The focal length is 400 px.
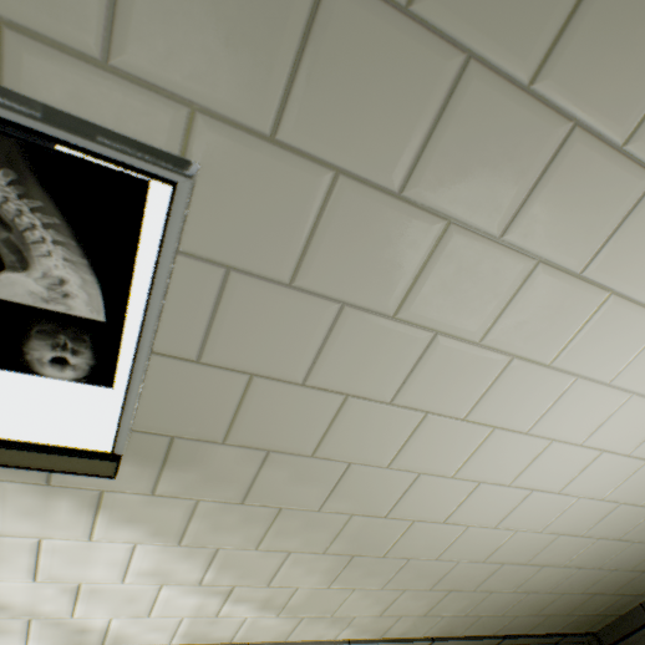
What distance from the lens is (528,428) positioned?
1206 millimetres

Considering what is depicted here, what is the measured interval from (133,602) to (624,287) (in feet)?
6.09

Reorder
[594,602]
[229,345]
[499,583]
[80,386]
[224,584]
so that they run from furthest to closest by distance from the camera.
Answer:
[594,602] → [499,583] → [224,584] → [229,345] → [80,386]

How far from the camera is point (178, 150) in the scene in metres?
0.67

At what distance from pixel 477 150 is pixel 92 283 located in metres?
0.71

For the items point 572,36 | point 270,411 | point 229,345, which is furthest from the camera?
point 270,411

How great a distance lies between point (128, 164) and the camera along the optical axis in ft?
1.90

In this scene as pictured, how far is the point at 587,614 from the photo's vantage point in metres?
2.29

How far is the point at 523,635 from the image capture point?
2305 millimetres

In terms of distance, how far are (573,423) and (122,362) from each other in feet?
4.20

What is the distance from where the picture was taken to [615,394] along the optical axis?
3.82 ft

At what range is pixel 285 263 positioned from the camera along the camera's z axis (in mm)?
801

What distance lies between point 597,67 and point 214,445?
3.78 feet

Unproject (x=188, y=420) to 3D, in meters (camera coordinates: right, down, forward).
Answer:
(-0.33, 0.24, 1.01)

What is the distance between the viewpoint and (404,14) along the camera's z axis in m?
0.59

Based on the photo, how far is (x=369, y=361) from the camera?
97 cm

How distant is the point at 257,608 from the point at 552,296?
5.32 ft

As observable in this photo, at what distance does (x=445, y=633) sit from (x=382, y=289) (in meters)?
2.21

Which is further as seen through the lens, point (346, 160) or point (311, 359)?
point (311, 359)

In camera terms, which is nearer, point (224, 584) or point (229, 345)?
point (229, 345)

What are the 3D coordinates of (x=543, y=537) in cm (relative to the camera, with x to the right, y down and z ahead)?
(94, 91, 164)

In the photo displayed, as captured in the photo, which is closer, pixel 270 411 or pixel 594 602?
pixel 270 411

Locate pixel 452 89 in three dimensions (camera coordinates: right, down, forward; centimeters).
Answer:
(22, -39, 66)
